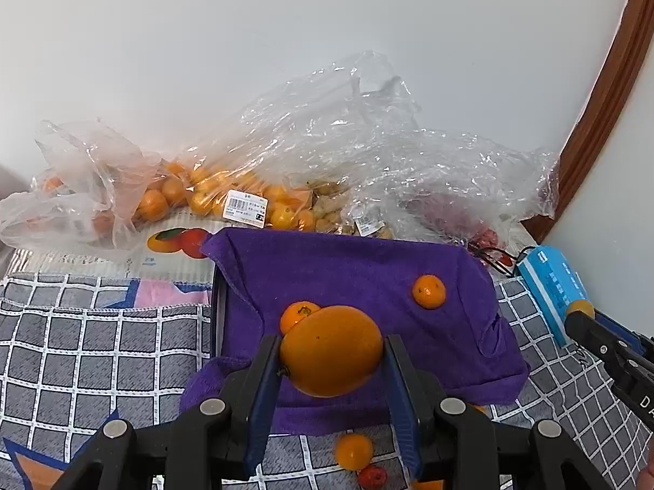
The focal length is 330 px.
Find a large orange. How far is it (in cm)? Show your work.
Position in the image: (332, 351)
Opposite edges: (288, 374), (378, 328)
Size in pixels = √((378 - 288)² + (374 - 328)²) = 101 px
Physical size ≈ 3.5 cm
Depth = focal length × physical size / size in pixels = 330 × 3.5 / 101 = 11.4 cm
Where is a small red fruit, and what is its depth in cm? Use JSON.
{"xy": [370, 477], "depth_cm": 22.5}
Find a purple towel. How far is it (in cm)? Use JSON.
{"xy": [460, 341], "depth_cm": 36.3}
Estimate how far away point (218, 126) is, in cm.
37.5
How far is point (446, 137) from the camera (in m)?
0.350
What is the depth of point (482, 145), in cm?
32.7
